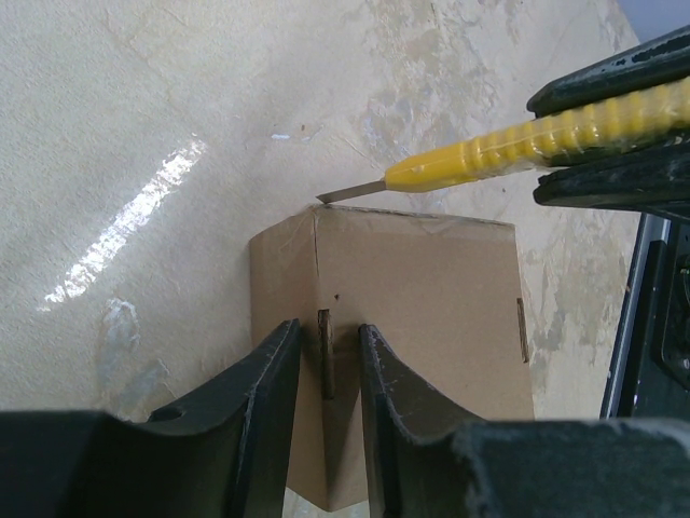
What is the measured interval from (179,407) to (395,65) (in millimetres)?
243

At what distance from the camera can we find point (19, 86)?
6.06 inches

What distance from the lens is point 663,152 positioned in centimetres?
7.9

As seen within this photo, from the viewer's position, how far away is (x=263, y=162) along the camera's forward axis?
20.3cm

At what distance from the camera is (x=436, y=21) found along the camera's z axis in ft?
0.939

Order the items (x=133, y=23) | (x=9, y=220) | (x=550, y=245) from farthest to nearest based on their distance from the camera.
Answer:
(x=550, y=245), (x=133, y=23), (x=9, y=220)

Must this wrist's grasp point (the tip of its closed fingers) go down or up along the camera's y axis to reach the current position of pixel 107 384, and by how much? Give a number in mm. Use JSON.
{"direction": "down", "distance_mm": 22}

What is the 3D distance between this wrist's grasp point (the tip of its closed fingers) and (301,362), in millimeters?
15

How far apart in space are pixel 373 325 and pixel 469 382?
63 millimetres

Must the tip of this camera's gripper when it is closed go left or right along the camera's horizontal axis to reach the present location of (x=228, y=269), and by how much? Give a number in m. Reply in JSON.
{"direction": "left", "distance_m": 0.047}

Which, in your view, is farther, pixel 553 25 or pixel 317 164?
pixel 553 25

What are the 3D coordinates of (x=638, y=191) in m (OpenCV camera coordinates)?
(0.057, -0.014, 0.083)

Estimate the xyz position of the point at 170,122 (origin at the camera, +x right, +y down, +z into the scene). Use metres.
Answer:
(-0.079, -0.061, 0.182)

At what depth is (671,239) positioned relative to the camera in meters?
0.434

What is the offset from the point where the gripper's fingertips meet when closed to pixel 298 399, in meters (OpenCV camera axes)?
(-0.011, 0.025, 0.003)

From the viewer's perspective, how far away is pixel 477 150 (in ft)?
0.315

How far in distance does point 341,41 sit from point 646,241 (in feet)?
1.231

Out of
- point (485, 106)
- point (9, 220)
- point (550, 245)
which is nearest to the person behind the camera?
point (9, 220)

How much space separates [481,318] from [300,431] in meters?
0.089

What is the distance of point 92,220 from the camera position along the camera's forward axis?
0.161 meters

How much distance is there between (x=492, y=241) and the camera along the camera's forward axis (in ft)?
0.623

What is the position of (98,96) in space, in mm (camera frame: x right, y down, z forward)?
(-102, -67, 168)

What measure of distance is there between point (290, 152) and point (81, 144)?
0.296 feet

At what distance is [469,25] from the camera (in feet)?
1.006

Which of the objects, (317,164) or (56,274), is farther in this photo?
(317,164)

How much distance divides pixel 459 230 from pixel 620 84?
98mm

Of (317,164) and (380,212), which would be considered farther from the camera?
(317,164)
